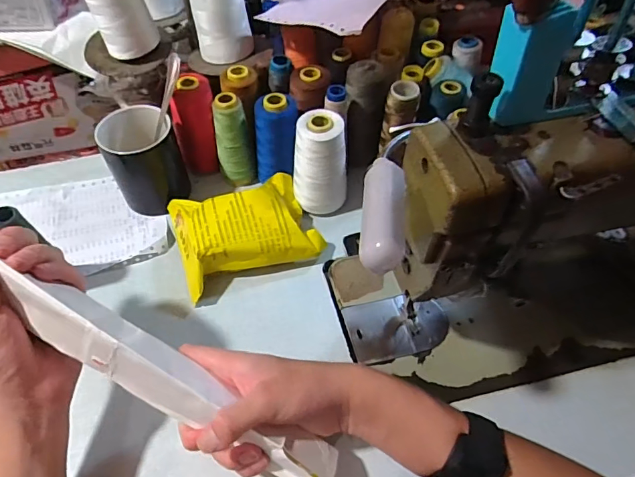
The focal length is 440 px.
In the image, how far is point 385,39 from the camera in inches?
23.24

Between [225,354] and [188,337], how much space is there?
116mm

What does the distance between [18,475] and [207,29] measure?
0.503 m

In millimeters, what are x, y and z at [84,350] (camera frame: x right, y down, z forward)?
(-164, 79, 296)

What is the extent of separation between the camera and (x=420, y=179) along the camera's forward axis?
0.946ft

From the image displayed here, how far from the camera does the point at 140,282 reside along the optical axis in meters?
0.469

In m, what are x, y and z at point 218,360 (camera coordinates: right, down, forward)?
(-0.076, 0.094, 0.325)

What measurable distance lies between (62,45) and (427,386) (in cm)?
75.0

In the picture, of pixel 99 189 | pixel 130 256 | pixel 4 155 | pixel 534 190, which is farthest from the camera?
pixel 4 155

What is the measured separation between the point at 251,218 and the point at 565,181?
0.290 meters

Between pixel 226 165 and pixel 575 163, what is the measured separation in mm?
389

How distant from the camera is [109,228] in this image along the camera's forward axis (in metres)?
0.521

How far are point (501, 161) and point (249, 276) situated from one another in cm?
29.2

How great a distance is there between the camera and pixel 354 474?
35.4 cm

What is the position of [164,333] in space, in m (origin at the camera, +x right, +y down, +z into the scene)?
(-0.153, 0.096, 0.427)

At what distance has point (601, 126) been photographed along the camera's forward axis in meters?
0.276

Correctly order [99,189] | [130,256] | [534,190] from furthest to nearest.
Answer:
[99,189]
[130,256]
[534,190]

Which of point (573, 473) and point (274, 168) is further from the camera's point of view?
point (274, 168)

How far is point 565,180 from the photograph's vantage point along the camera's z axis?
0.262 meters

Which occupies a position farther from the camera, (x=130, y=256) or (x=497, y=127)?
(x=130, y=256)

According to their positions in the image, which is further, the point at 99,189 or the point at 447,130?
the point at 99,189

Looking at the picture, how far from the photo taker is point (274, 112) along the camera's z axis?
49.6 cm

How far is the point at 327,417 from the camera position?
320mm
